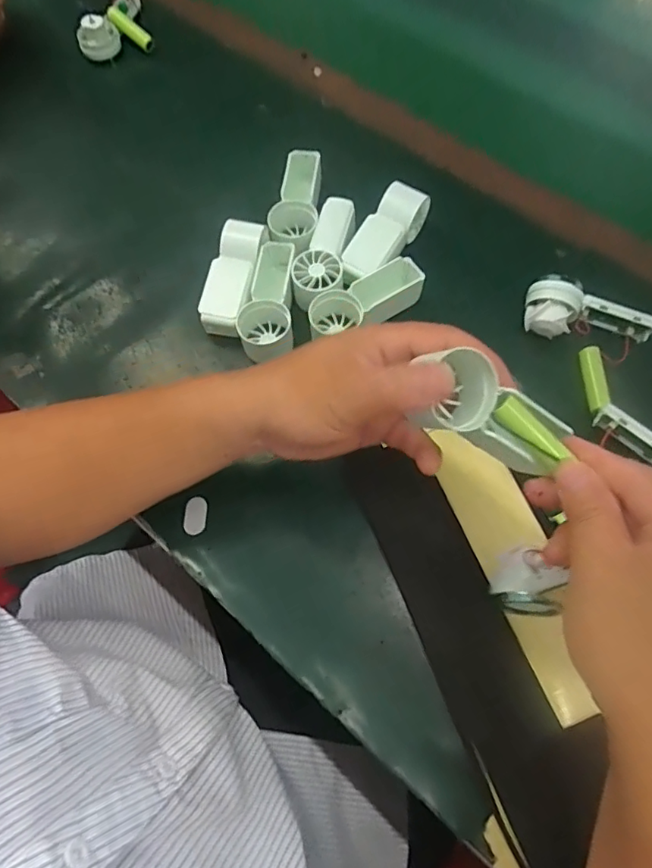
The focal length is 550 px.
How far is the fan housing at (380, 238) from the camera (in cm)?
43.4
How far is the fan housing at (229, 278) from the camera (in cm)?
42.5
